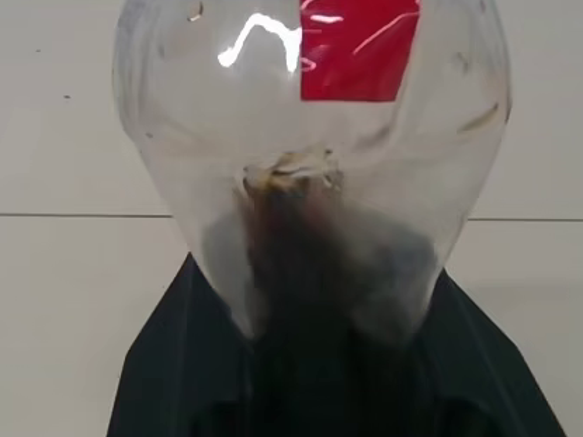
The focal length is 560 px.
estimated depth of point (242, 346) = 67 millimeters
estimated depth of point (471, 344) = 72 millimeters
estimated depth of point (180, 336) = 67 millimeters
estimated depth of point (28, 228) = 216 millimeters
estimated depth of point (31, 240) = 210 millimeters
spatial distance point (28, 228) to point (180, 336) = 176 millimeters
